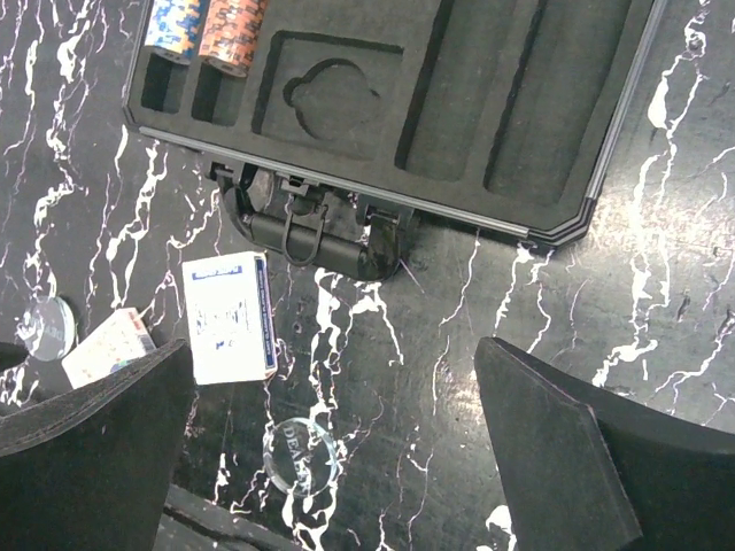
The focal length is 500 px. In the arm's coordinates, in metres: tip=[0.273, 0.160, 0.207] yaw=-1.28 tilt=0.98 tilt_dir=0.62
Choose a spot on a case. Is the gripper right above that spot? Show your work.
Case: at (436, 106)
Where the gripper would land: (453, 315)
Gap right in the image ~ 0.000 m
Gap up in the image ~ 0.125 m
Image right, in the arm's axes = (cos(yaw), sin(yaw)) = (cos(-1.28), sin(-1.28)) = (0.287, -0.958)
Image up, in the arm's axes = (-sin(yaw), cos(yaw)) = (0.958, 0.287)
Move = gap right * image right + gap up * image up = 0.000 * (0.287, -0.958) + 0.125 * (0.958, 0.287) = (0.120, 0.036) m
Goal = tip + move = (0.273, 0.160) + (0.120, 0.036) = (0.393, 0.196) m
Distance to move = sqrt(0.120**2 + 0.036**2) = 0.125 m
Lined up (within 0.02 m)? 0.125 >= 0.02, so no
